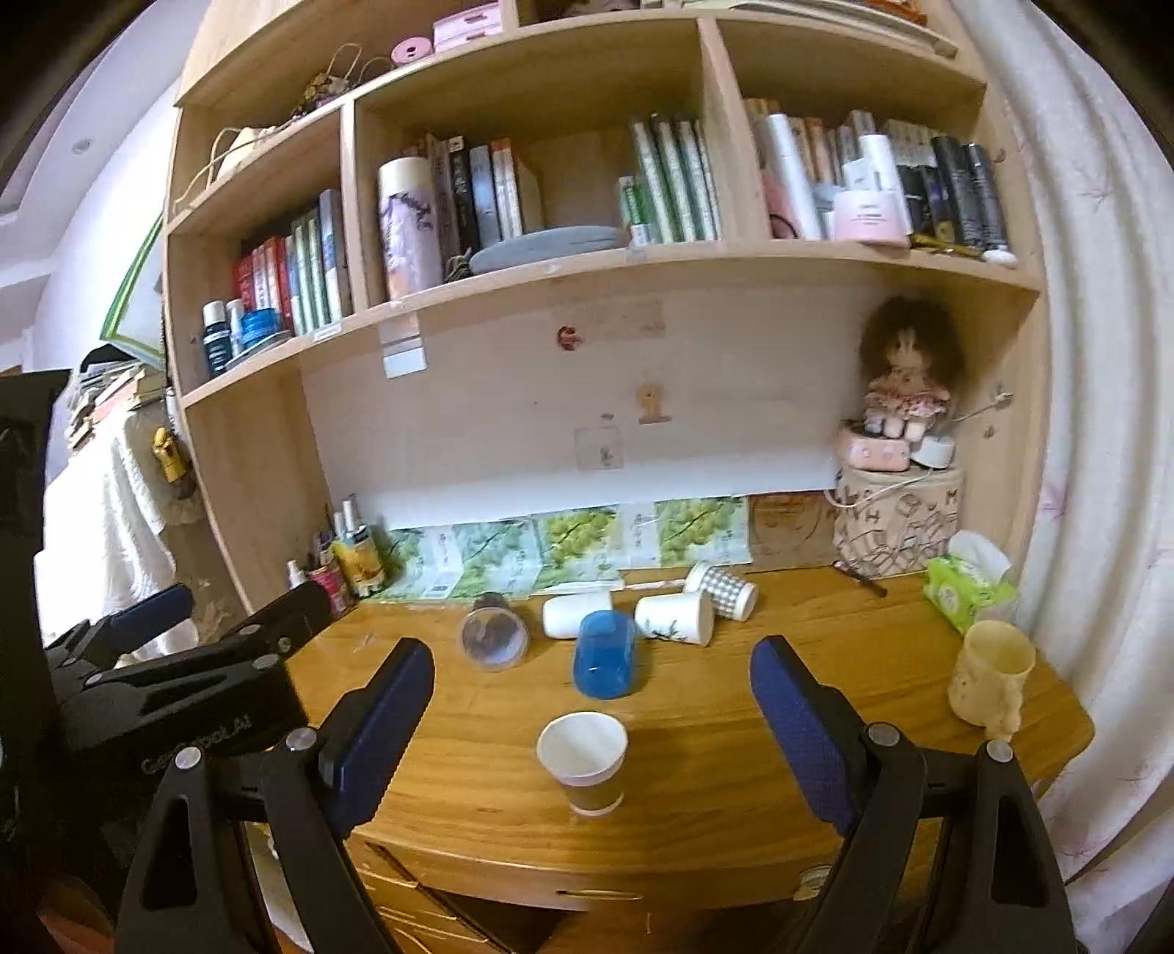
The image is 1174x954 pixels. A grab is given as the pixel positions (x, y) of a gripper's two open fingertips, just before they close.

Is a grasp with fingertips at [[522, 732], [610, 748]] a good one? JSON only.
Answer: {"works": false, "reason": "finger_hits_object"}

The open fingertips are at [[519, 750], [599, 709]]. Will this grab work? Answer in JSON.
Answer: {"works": false, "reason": "slips"}

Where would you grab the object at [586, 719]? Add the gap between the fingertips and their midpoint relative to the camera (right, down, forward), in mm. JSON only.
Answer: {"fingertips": [[536, 777], [638, 753]], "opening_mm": 90, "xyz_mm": [-5, 210, 342]}

